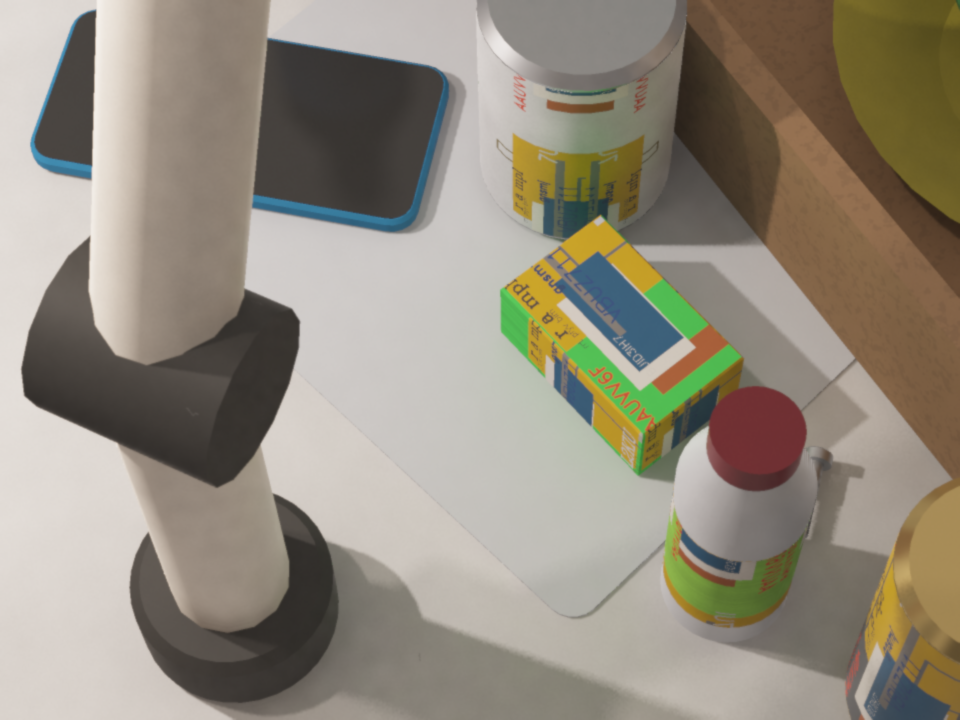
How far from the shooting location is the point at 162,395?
23.68 inches

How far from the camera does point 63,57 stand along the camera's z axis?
90.4cm

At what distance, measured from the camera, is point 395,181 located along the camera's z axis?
0.876 m

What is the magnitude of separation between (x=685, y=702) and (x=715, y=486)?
113 mm

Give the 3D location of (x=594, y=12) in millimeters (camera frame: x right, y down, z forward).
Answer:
(40, -121, 786)

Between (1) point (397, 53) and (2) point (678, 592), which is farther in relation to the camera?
(1) point (397, 53)

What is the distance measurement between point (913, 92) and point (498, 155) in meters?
0.171

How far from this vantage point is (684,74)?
0.854 m

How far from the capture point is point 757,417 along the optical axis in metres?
0.697

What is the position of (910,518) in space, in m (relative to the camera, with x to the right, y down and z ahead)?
(0.131, 0.048, 0.690)

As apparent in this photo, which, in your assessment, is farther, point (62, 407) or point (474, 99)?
point (474, 99)

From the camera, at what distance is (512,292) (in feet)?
2.698

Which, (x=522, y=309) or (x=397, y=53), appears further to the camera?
(x=397, y=53)

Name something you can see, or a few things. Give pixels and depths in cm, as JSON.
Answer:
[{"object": "bottle", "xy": [738, 516], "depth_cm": 71.1}, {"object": "box", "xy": [619, 344], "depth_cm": 81.2}]

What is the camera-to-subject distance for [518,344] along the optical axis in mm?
845

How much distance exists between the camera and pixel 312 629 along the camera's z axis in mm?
769

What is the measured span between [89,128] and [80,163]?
16mm

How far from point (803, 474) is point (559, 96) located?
0.162 meters
